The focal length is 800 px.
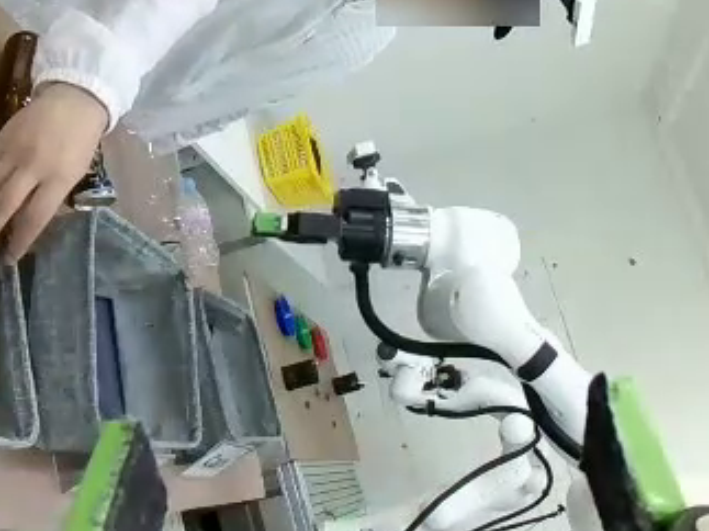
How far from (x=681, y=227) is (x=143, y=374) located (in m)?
2.98

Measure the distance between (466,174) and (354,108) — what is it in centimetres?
60.0

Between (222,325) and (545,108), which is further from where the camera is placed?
(545,108)

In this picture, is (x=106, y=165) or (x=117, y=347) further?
(x=106, y=165)

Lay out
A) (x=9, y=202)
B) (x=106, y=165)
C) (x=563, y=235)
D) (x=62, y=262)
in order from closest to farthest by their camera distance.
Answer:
(x=9, y=202)
(x=62, y=262)
(x=106, y=165)
(x=563, y=235)

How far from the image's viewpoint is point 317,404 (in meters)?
2.58

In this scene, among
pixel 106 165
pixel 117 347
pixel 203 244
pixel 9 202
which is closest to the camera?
pixel 9 202

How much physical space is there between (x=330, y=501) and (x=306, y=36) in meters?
1.64

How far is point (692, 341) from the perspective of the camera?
3242mm

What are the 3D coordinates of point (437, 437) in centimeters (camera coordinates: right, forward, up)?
(36.2, 339.2, -74.8)

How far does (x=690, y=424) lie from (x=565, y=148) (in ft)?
4.49

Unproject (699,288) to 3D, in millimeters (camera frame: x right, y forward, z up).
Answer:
(1513, 3284, -118)

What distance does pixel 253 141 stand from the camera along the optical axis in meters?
2.43

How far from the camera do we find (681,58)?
330.9 cm

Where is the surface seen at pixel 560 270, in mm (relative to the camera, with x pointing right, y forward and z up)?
(913, 3452, -31)

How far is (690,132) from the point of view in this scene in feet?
11.17

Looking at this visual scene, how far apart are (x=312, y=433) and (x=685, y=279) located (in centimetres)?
185.5

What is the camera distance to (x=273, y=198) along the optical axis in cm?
246.2

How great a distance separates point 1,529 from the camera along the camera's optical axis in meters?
0.60

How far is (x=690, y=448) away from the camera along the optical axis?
314.5cm

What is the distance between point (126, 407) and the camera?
0.90 meters

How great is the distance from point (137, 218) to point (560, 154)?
277.1cm

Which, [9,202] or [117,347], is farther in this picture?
[117,347]
